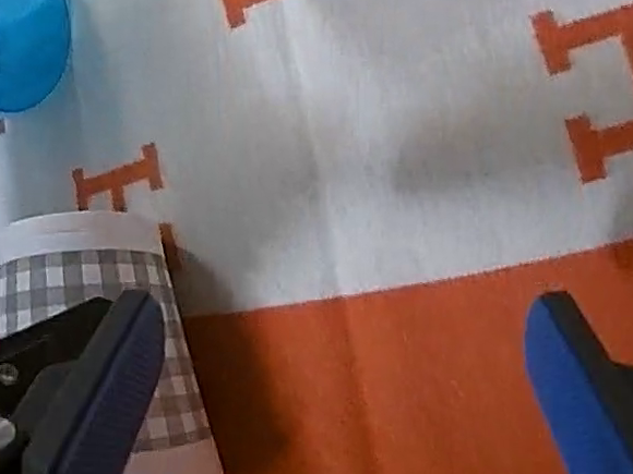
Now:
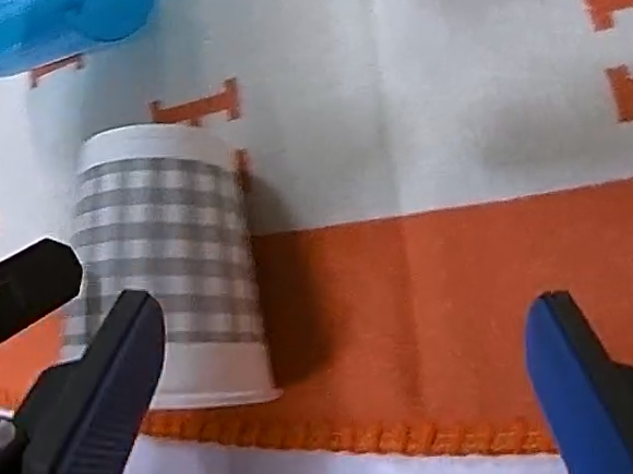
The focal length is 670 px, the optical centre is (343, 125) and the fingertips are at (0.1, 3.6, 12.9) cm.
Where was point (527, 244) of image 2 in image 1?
[485, 324]
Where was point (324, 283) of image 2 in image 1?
[267, 371]
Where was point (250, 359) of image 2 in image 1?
[196, 459]
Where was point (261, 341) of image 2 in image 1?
[207, 437]
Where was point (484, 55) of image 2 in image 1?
[422, 108]
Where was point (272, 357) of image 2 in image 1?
[220, 452]
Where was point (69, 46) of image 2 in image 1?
out of view
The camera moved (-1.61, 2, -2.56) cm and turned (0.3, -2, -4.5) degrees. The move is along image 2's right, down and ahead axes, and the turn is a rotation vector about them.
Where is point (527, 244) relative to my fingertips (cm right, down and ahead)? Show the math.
Same point in image 1: (485, 324)
Lens distortion: small
Corrected for the turn = (485, 324) rotated by (-0.3, 2, 4.5) degrees = (493, 341)
Shift in y = 341 - 244 = 97 px
Pixels from centre = 341 - 125 = 216 px
Depth = (focal length * move down - pixels from centre * move ahead) / shift = (670 * 2 - 216 * (-2.56)) / 97 = (1340 - (-552.96)) / 97 = 1892.96 / 97 = 19.5 cm
Right of the camera ~ 5.6 cm
Down from the camera ~ 3.6 cm
From the fingertips = (right, down, depth) - fingertips = (5.6, 3.6, 19.5) - (0.1, 3.6, 12.9) = (5.5, 0.0, 6.6) cm
Is that point where the fingertips would close? no
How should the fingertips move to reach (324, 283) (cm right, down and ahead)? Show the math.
Same point in image 1: (267, 371)
Lens distortion: too large to triangulate
Estimated depth ~ 21.7 cm
Right of the camera = (x - centre x) * depth / focal length = (324 - 343) * 21.7 / 670 = -0.6 cm
Down from the camera = (y - centre y) * depth / focal length = (283 - 125) * 21.7 / 670 = 5.1 cm
From the fingertips = (right, down, depth) - fingertips = (-0.6, 5.1, 21.7) - (0.1, 3.6, 12.9) = (-0.7, 1.5, 8.8) cm
Is that point where the fingertips would close? no
